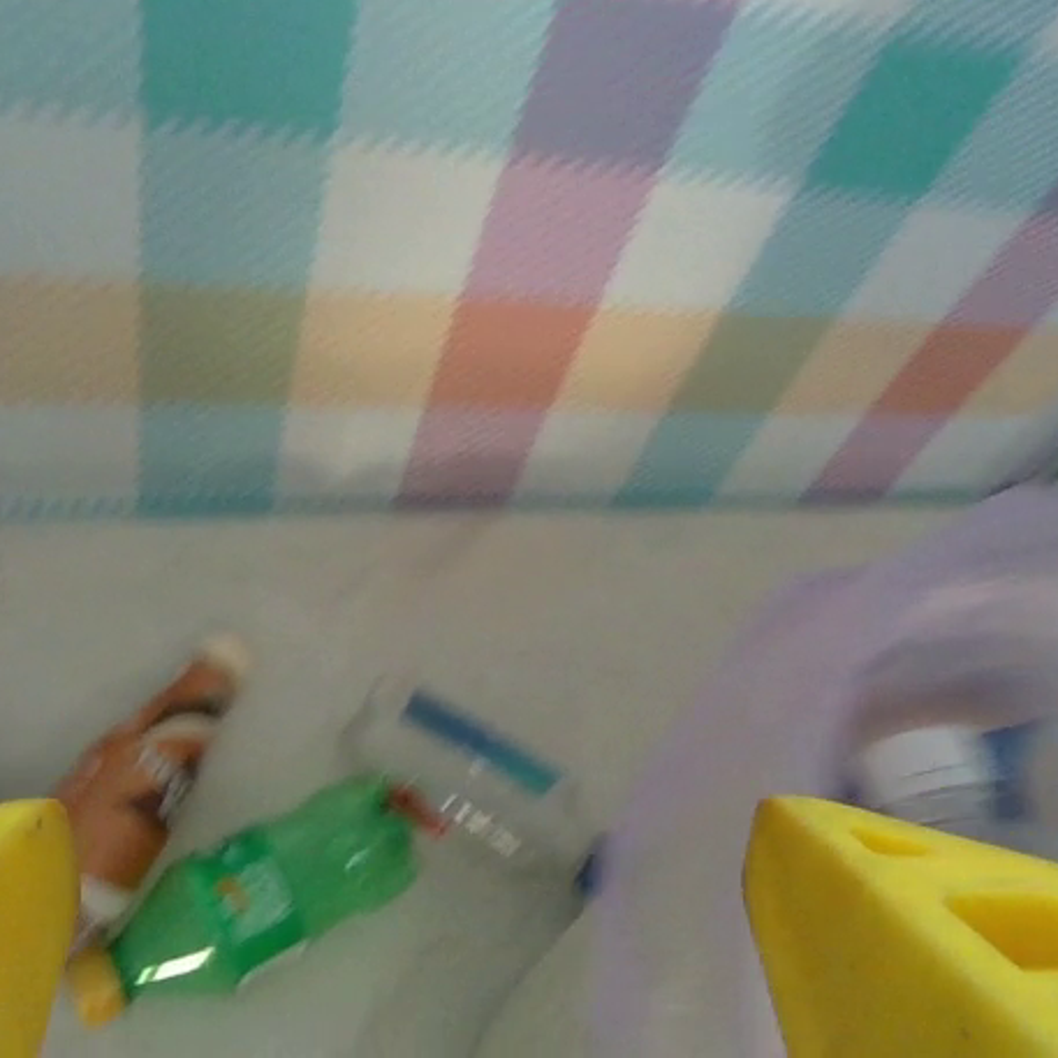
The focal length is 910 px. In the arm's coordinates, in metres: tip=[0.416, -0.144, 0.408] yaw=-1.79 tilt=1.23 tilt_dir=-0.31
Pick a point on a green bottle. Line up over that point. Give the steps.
Green bottle: at (267, 892)
Spot straight below the gripper: below the image
Gap right in the image: about 0.014 m
Gap up in the image: about 0.113 m
Image right, in the arm's axes = (cos(yaw), sin(yaw)) = (cos(-1.79), sin(-1.79)) = (-0.217, -0.976)
Image up, in the arm's axes = (-sin(yaw), cos(yaw)) = (0.976, -0.217)
Move = gap right * image right + gap up * image up = 0.014 * (-0.217, -0.976) + 0.113 * (0.976, -0.217) = (0.107, -0.038) m
Target = tip + move = (0.416, -0.144) + (0.107, -0.038) = (0.523, -0.182) m
Distance to move = sqrt(0.107^2 + (-0.038)^2) = 0.114 m
Lined up before moving (within 0.02 m)? 0.114 >= 0.02, so no
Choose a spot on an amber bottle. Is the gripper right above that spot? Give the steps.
Amber bottle: at (151, 758)
Spot straight below the gripper: below the image
Gap right in the image: about -0.046 m
Gap up in the image: about 0.171 m
Image right, in the arm's axes = (cos(yaw), sin(yaw)) = (cos(-1.79), sin(-1.79)) = (-0.217, -0.976)
Image up, in the arm's axes = (-sin(yaw), cos(yaw)) = (0.976, -0.217)
Move = gap right * image right + gap up * image up = -0.046 * (-0.217, -0.976) + 0.171 * (0.976, -0.217) = (0.177, 0.008) m
Target = tip + move = (0.416, -0.144) + (0.177, 0.008) = (0.593, -0.136) m
Distance to move = sqrt(0.177^2 + 0.008^2) = 0.177 m
Lined up (within 0.02 m)? 0.177 >= 0.02, so no
